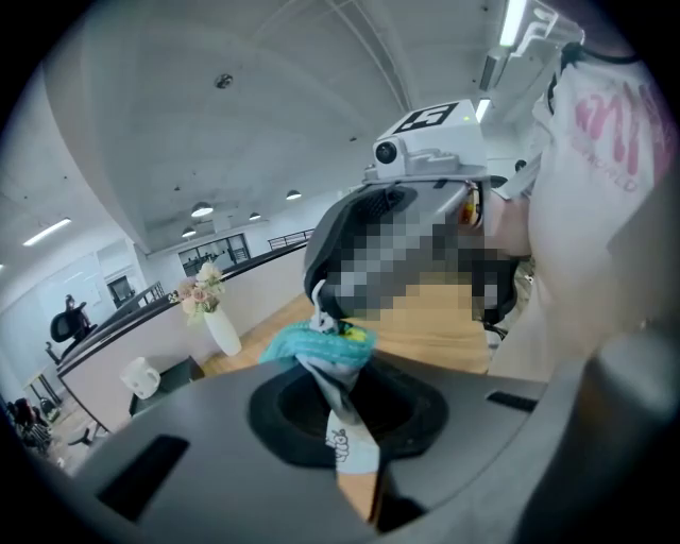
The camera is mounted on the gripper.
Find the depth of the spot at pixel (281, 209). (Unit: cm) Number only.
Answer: 545.9
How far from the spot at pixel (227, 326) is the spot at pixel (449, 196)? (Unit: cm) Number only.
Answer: 63.1
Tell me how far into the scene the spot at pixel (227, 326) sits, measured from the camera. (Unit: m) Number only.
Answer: 0.456
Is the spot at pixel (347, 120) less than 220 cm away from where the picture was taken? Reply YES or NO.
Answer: NO
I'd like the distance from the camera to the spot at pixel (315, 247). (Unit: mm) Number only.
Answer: 94
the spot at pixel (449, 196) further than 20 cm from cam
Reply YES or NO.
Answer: NO
